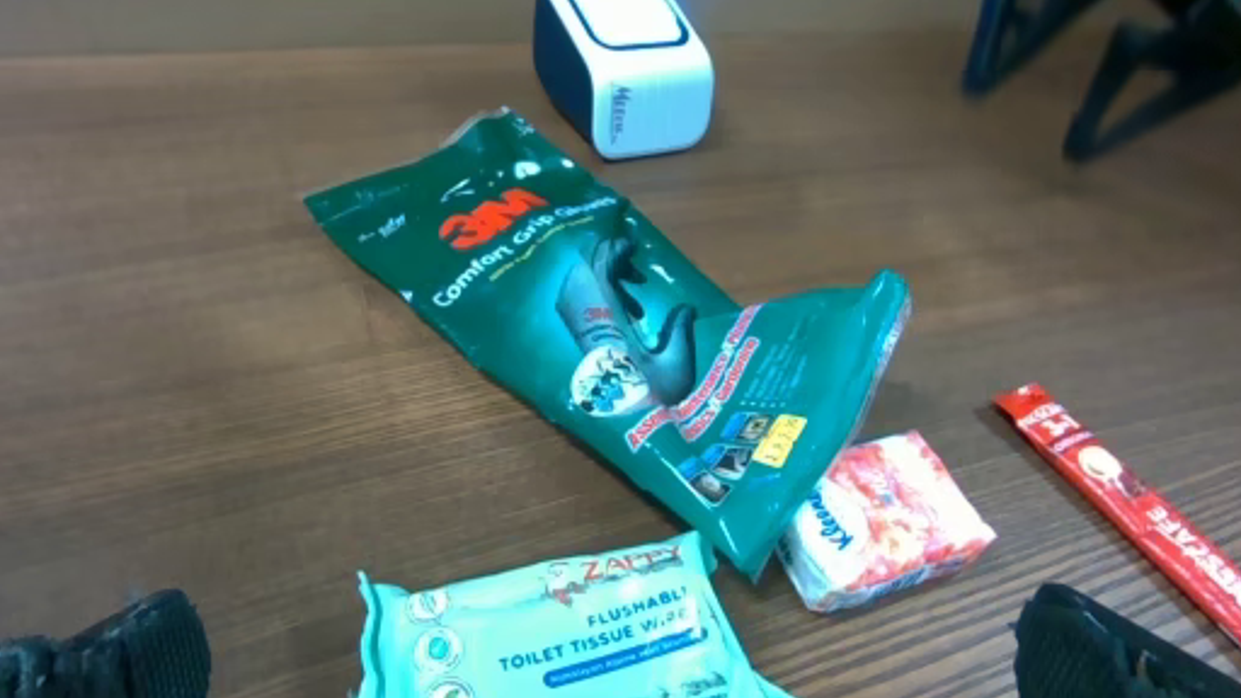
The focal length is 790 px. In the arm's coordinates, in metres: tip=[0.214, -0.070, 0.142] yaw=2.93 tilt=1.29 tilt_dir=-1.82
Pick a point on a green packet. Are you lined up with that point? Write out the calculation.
Green packet: pixel (561, 674)
Spot straight below the gripper: below the picture
Offset right in the picture ≈ 0.002 m
Offset up in the picture ≈ 0.056 m
Picture right, in the arm's axes = (cos(yaw), sin(yaw)) = (cos(2.93), sin(2.93)) = (-0.978, 0.210)
Picture up, in the arm's axes = (-sin(yaw), cos(yaw)) = (-0.210, -0.978)
Move = offset right * picture right + offset up * picture up = 0.002 * (-0.978, 0.210) + 0.056 * (-0.210, -0.978) = (-0.014, -0.054) m
Goal = tip + move = (0.214, -0.070) + (-0.014, -0.054) = (0.200, -0.124) m
Distance to move = sqrt((-0.014)^2 + (-0.054)^2) = 0.056 m
Lined up (within 0.02 m)? 0.056 >= 0.02, so no
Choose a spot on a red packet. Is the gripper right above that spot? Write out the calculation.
Red packet: pixel (1191, 561)
Spot straight below the gripper: below the picture
Offset right in the picture ≈ 0.251 m
Offset up in the picture ≈ 0.128 m
Picture right, in the arm's axes = (cos(yaw), sin(yaw)) = (cos(2.93), sin(2.93)) = (-0.978, 0.210)
Picture up, in the arm's axes = (-sin(yaw), cos(yaw)) = (-0.210, -0.978)
Move = offset right * picture right + offset up * picture up = 0.251 * (-0.978, 0.210) + 0.128 * (-0.210, -0.978) = (-0.272, -0.072) m
Goal = tip + move = (0.214, -0.070) + (-0.272, -0.072) = (-0.058, -0.142) m
Distance to move = sqrt((-0.272)^2 + (-0.072)^2) = 0.281 m
Lined up (within 0.02 m)? 0.281 >= 0.02, so no
